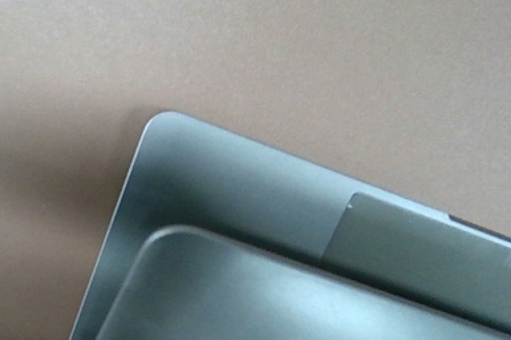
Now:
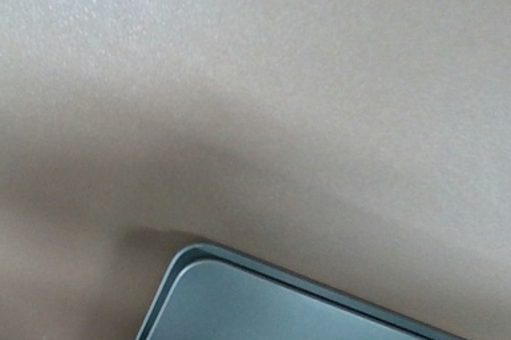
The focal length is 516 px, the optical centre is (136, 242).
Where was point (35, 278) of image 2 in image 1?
[34, 149]
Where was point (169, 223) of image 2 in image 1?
[141, 97]
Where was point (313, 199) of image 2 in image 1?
[260, 72]
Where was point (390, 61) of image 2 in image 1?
out of view
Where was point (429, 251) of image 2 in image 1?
[360, 115]
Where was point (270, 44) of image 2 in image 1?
out of view
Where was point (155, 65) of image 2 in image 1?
out of view
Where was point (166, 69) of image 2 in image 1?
out of view
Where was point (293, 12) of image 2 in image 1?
out of view
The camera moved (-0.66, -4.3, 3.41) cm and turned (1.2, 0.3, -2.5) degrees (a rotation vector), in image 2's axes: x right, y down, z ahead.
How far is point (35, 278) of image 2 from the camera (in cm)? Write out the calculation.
Same point in image 1: (34, 149)
Lens distortion: small
With the camera's turn undone = (34, 149) rotated by (-1.2, -0.3, 2.5) degrees = (35, 156)
Shift in y = 156 − 278 = -122 px
Pixels from centre = 156 − 242 = -86 px
Depth = (focal length × move down − pixels from centre × move ahead) / shift = (516 × (-4.3) − (-86) × 3.41) / (-122) = (-2218.8 − (-293.26)) / (-122) = -1925.54 / (-122) = 15.8 cm
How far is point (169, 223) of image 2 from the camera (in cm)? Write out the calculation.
Same point in image 1: (141, 97)
Lens distortion: small
With the camera's turn undone = (141, 97) rotated by (-1.2, -0.3, 2.5) degrees = (144, 109)
Shift in y = 109 − 223 = -114 px
Pixels from centre = 109 − 242 = -133 px
Depth = (focal length × move down − pixels from centre × move ahead) / shift = (516 × (-4.3) − (-133) × 3.41) / (-114) = (-2218.8 − (-453.53)) / (-114) = -1765.27 / (-114) = 15.5 cm
